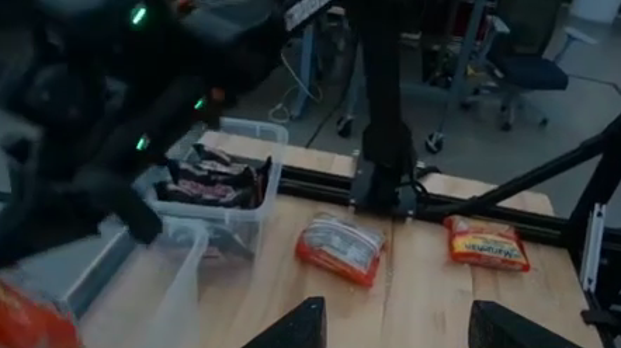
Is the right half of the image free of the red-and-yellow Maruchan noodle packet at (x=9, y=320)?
Yes.
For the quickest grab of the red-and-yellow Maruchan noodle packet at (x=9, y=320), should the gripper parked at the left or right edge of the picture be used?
Left.
